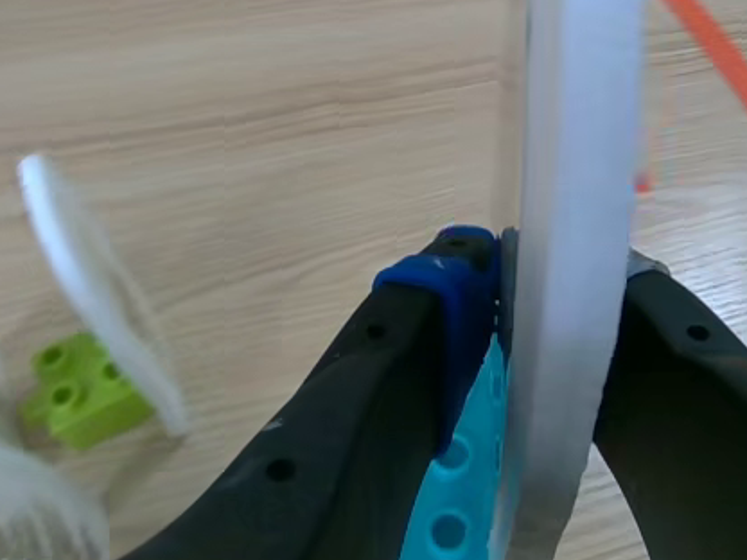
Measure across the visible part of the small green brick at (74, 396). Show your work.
True size ≈ 3.5 cm
Opposite edges: (40, 352), (107, 438)
Size in pixels = √((107 − 40)² + (438 − 352)²) = 109 px
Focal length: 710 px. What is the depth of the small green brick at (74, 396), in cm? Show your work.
Distance from the camera = focal length × true size ÷ size in pixels = 710 × 3.5 ÷ 109 = 22.8 cm
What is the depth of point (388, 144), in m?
0.323
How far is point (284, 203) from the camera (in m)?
0.299
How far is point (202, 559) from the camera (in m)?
0.072
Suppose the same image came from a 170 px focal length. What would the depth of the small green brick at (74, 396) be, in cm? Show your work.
Distance from the camera = focal length × true size ÷ size in pixels = 170 × 3.5 ÷ 109 = 5.5 cm
